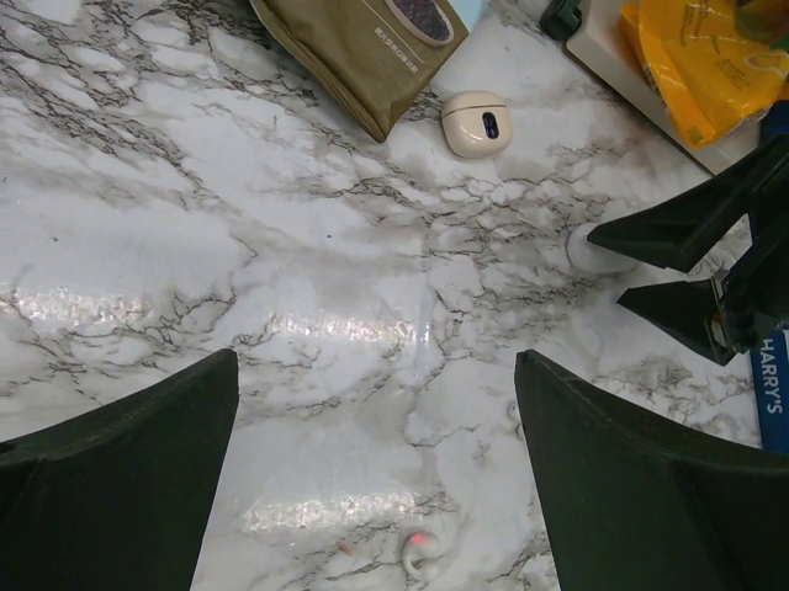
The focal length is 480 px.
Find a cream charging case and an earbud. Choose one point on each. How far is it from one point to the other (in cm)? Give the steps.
Cream charging case: pixel (475, 117), depth ≈ 32.6 cm
Earbud: pixel (421, 550), depth ≈ 28.7 cm
Offset in the image plane ≈ 27.7 cm
Depth offset = 32.6 - 28.7 = 3.9 cm
Total distance = sqrt(offset in the image plane^2 + depth offset^2) = sqrt(27.7^2 + 3.9^2) = 28.0 cm
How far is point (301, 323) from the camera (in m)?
0.27
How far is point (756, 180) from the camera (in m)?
0.28
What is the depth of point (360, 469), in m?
0.28
